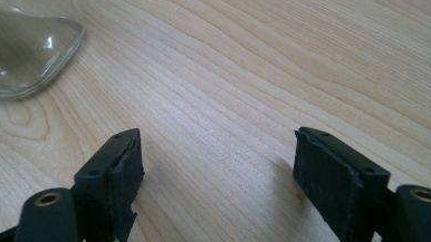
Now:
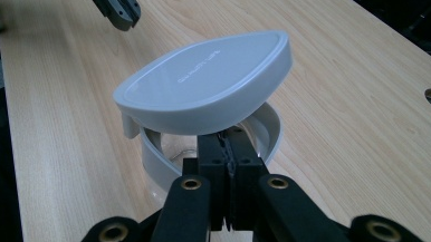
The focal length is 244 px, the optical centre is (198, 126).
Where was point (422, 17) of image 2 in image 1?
out of view
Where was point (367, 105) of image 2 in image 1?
out of view
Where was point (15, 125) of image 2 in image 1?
out of view
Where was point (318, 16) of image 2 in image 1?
out of view
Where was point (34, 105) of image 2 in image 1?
out of view
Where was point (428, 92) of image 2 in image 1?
out of view
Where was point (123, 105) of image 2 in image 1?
out of view
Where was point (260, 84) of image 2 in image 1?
out of view
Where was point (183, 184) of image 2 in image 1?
on the gripper
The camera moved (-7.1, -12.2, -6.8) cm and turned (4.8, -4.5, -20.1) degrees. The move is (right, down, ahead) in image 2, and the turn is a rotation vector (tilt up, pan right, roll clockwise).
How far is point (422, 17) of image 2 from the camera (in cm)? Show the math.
Same point in image 1: out of view, so can't triangulate
Depth by eye ≈ 152.7 cm
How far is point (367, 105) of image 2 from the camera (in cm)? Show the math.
Same point in image 1: out of view, so can't triangulate
Depth by eye ≈ 31.5 cm
